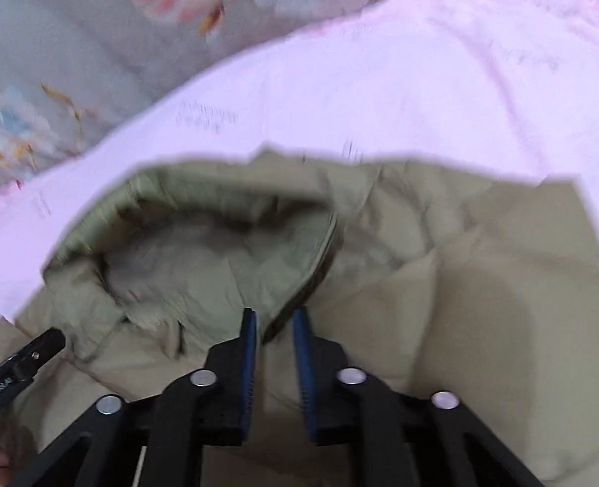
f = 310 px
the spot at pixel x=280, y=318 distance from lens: 13.2 cm
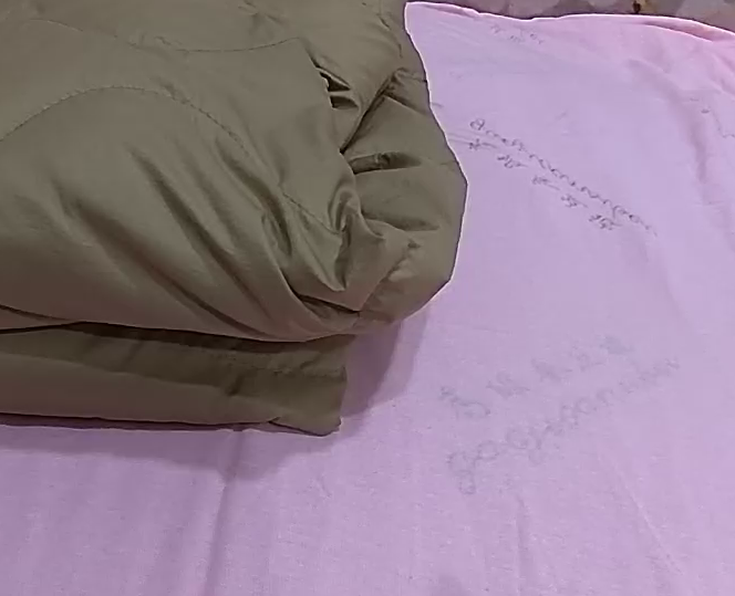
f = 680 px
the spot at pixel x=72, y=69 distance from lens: 16.4 cm
